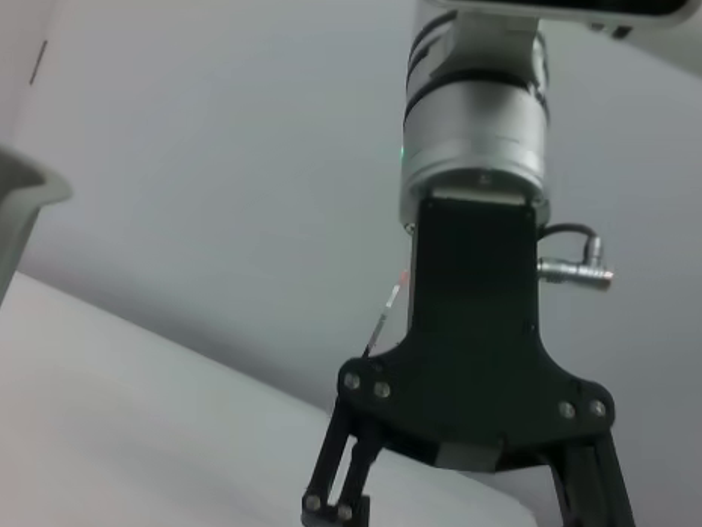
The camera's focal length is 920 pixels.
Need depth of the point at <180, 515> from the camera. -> Estimated at 529 millimetres.
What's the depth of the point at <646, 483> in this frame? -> It's about 855 millimetres away.
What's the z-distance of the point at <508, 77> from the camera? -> Roughly 389 millimetres from the viewpoint.
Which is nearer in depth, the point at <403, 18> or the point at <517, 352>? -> It looks like the point at <517, 352> is nearer.
